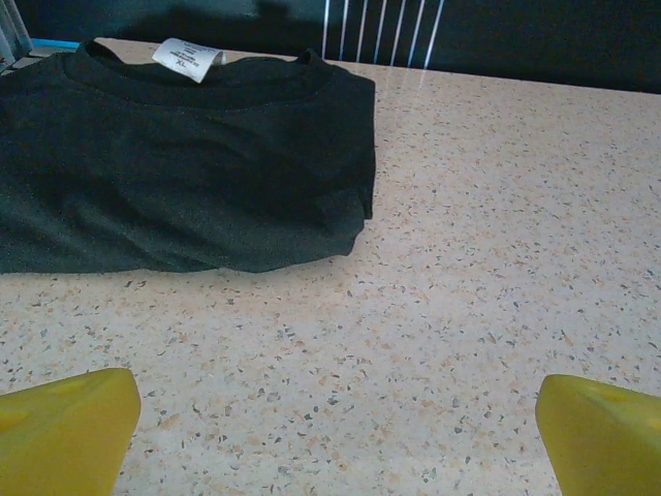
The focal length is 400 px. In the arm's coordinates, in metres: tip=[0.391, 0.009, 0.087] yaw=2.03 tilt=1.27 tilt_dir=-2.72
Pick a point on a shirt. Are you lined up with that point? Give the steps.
Shirt: pixel (176, 172)
Going straight down, the gripper lands at: (312, 487)
Gap right in the picture ≈ -0.077 m
Gap up in the picture ≈ 0.125 m
Picture right, in the arm's axes = (cos(yaw), sin(yaw)) = (cos(2.03), sin(2.03)) = (-0.443, 0.896)
Picture up, in the arm's axes = (-sin(yaw), cos(yaw)) = (-0.896, -0.443)
Move = gap right × picture right + gap up × picture up = -0.077 × (-0.443, 0.896) + 0.125 × (-0.896, -0.443) = (-0.078, -0.124) m
New position = tip + move = (0.391, 0.009) + (-0.078, -0.124) = (0.313, -0.115) m
Distance to move = √((-0.078)² + (-0.124)²) = 0.146 m
Lined up (within 0.02 m)? 0.146 ≥ 0.02, so no
